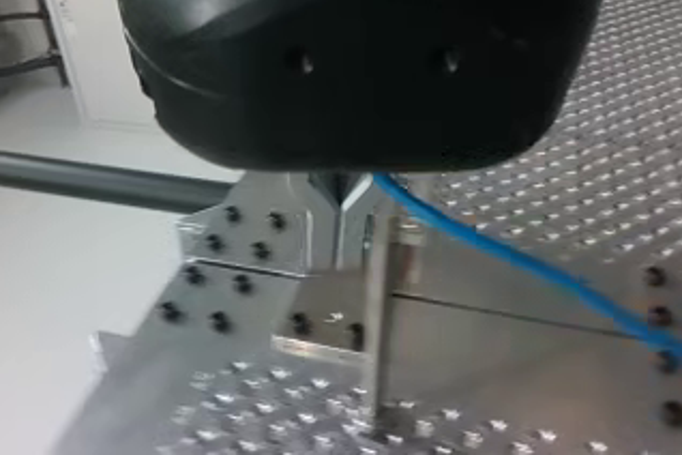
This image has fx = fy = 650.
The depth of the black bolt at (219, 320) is 13 in.
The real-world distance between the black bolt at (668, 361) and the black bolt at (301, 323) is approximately 7 in.
